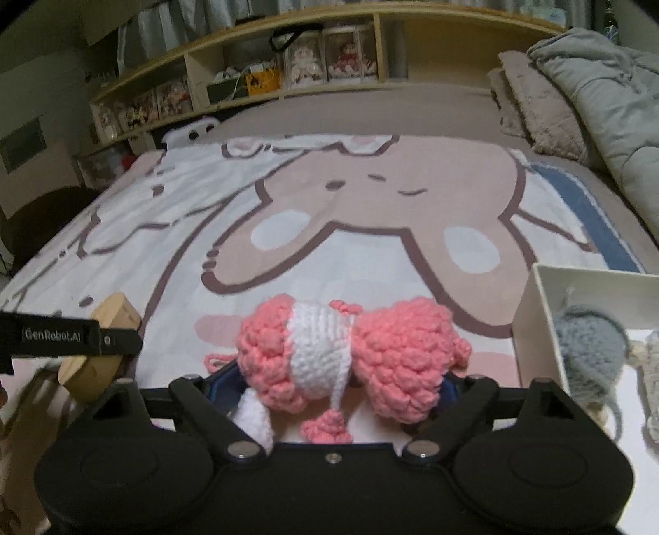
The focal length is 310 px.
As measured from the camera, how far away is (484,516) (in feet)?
0.115

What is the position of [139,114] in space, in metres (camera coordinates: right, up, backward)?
(-0.958, 0.828, -1.076)

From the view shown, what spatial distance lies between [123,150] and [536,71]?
172.9 cm

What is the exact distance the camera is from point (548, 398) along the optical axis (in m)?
0.071

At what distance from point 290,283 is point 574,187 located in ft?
1.235

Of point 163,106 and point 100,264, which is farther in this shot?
point 163,106

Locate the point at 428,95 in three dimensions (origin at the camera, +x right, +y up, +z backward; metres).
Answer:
(0.254, 0.532, -0.713)

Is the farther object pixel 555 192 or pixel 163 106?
pixel 163 106

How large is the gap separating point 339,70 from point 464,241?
0.942 meters

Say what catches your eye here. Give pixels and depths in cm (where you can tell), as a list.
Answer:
- open white cardboard box (531, 321): 14.0 cm
- grey crocheted toy (588, 346): 10.0 cm
- folded grey quilt (597, 95)

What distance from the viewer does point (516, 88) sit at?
50.3 cm

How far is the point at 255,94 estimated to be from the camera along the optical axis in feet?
3.079

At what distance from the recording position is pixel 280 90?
91.5 centimetres

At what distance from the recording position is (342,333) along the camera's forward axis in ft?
0.372

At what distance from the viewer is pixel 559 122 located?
1.393 feet

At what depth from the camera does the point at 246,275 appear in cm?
23.4

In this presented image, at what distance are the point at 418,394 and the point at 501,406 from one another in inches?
1.18

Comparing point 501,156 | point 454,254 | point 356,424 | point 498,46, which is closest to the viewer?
point 356,424
